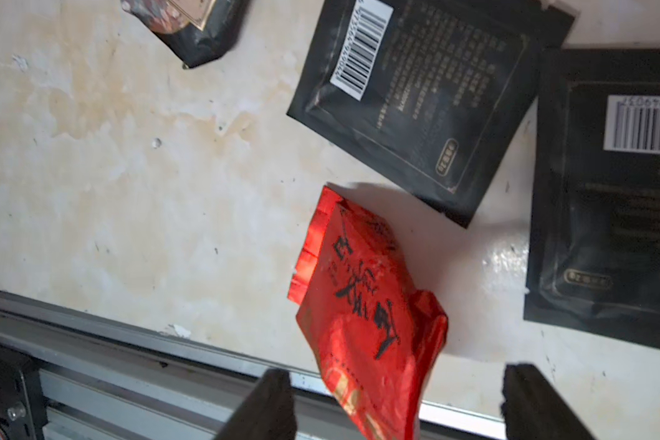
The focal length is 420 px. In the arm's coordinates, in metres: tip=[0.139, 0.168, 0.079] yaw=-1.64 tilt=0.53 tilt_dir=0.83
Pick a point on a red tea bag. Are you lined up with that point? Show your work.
Red tea bag: at (369, 311)
Going straight down, the gripper lands at: (442, 328)
Gap right in the image ≈ -0.027 m
Gap up in the image ≈ -0.003 m
Image right, in the arm's axes = (cos(yaw), sin(yaw)) = (cos(-1.64), sin(-1.64)) = (-0.069, -0.998)
Image up, in the arm's axes = (-sin(yaw), cos(yaw)) = (0.998, -0.069)
Move = gap right × image right + gap up × image up = -0.027 × (-0.069, -0.998) + (-0.003) × (0.998, -0.069) = (-0.001, 0.027) m
Target = tip + move = (0.139, 0.168) + (-0.001, 0.027) = (0.138, 0.195) m
Distance to move = √((-0.001)² + 0.027²) = 0.027 m
Lined up (within 0.02 m)? 0.027 ≥ 0.02, so no
